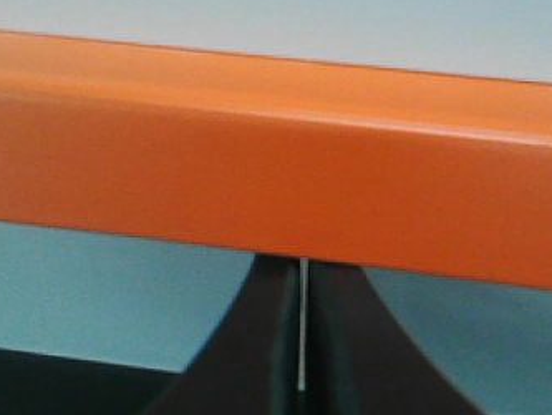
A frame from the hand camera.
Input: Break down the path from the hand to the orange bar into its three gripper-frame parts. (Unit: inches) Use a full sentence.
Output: Expressed in the hand's own frame, the displacement to the orange bar is 0.0 inches left, 0.9 inches up and 0.2 inches back.
